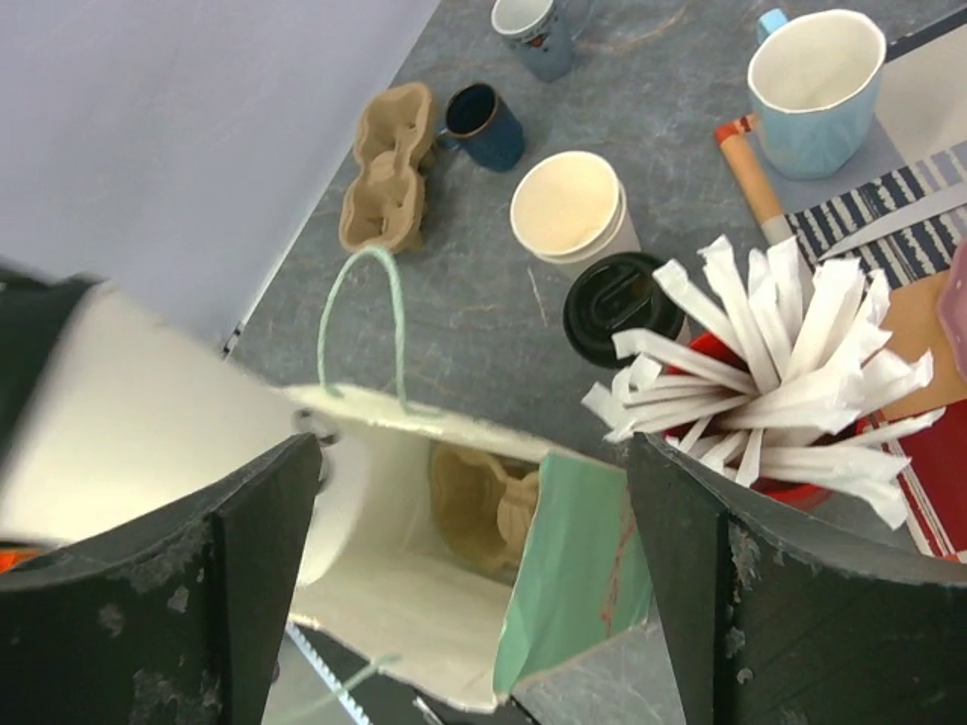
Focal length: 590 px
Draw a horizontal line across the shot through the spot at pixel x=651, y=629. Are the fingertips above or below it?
above
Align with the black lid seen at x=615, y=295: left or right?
right
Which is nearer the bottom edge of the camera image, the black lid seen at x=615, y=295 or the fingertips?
the fingertips
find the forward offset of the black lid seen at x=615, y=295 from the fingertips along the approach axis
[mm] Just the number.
231
